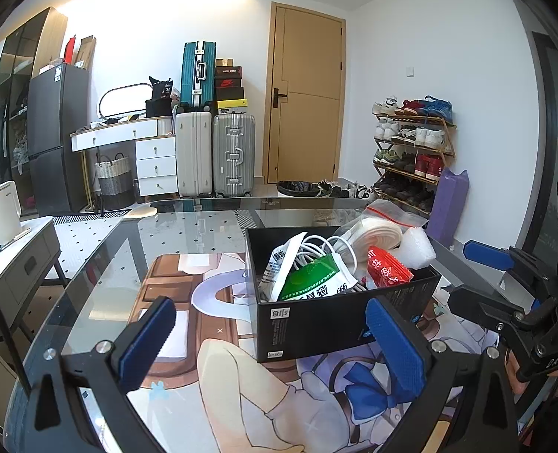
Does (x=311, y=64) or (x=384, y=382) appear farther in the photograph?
(x=311, y=64)

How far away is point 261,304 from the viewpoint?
14.0 centimetres

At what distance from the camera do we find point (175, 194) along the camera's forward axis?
1811mm

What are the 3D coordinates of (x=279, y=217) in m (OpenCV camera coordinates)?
(0.002, -0.020, 0.517)

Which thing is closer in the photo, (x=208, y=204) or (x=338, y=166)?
(x=208, y=204)

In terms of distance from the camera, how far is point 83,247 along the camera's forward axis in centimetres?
103.8

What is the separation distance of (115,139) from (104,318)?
184.9cm

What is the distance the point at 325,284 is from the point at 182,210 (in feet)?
1.427

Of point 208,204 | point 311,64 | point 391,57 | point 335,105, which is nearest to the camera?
point 208,204

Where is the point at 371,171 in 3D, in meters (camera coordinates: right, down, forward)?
(0.957, -0.572, 2.173)

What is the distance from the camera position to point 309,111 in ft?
7.531

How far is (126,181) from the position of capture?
64.37 inches

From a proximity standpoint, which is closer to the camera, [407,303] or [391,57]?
[407,303]

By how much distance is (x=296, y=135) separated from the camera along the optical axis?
7.800 ft

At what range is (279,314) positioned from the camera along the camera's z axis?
0.146 metres

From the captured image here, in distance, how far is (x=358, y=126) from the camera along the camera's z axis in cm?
223.2

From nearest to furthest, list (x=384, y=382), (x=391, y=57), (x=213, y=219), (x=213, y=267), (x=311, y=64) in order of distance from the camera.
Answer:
(x=384, y=382) → (x=213, y=267) → (x=213, y=219) → (x=391, y=57) → (x=311, y=64)

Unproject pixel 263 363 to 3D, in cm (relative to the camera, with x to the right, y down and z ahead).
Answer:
(-1.2, 11.8, 17.0)

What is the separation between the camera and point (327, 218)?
54.2cm

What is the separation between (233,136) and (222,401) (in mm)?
1819

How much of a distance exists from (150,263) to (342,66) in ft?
9.362

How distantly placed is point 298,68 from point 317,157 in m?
1.079

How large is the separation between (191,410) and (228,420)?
2.9 cm
